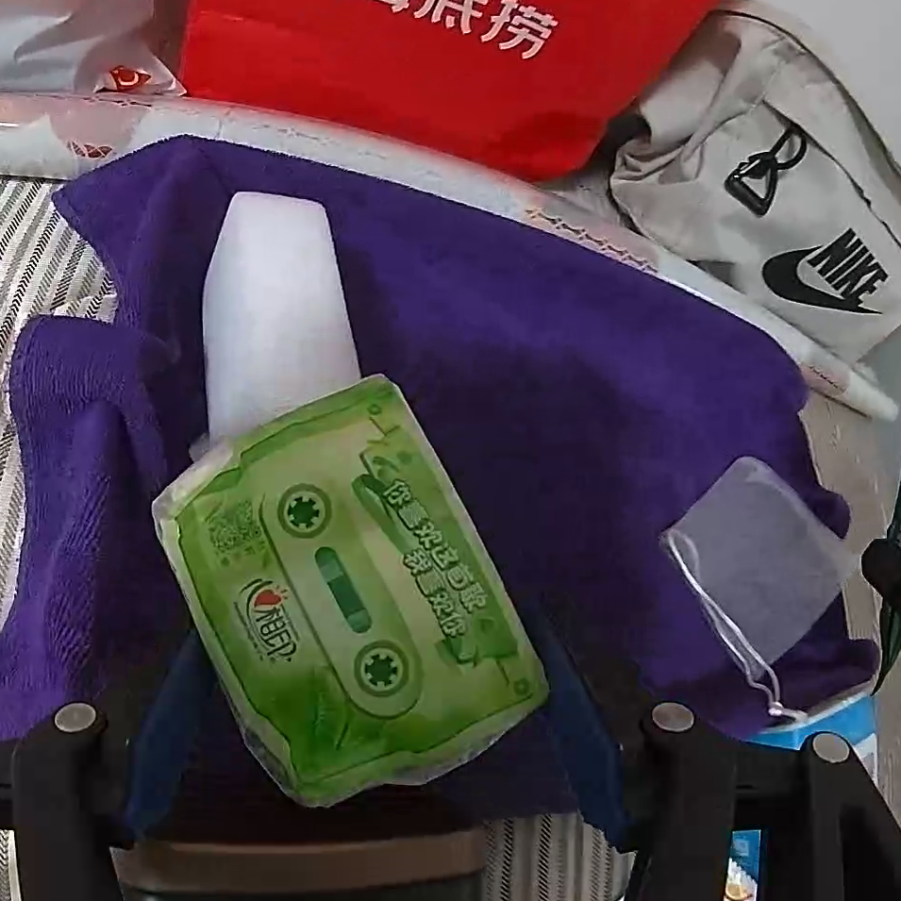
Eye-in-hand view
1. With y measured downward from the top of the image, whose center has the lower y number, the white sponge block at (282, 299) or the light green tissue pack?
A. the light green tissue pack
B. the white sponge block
B. the white sponge block
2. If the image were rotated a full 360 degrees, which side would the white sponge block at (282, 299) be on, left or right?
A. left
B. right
A. left
